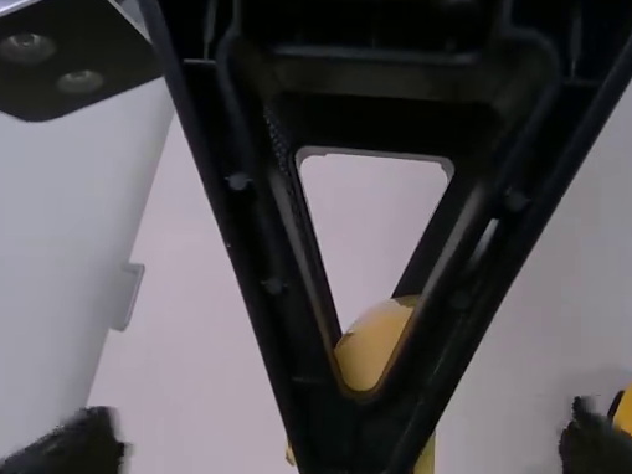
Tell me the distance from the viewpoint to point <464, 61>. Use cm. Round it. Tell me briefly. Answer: Along the camera's viewing axis, point <464, 61> is 6 cm out.
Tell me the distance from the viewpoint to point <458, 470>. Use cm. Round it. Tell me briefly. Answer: Along the camera's viewing axis, point <458, 470> is 24 cm out.
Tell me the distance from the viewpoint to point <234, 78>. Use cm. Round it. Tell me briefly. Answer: Along the camera's viewing axis, point <234, 78> is 6 cm out.
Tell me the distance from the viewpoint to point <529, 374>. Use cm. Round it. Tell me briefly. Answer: Along the camera's viewing axis, point <529, 374> is 24 cm out.
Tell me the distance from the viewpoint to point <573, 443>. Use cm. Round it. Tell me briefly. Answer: Along the camera's viewing axis, point <573, 443> is 8 cm out.
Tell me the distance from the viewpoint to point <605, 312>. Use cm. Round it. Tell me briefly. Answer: Along the camera's viewing axis, point <605, 312> is 22 cm out.
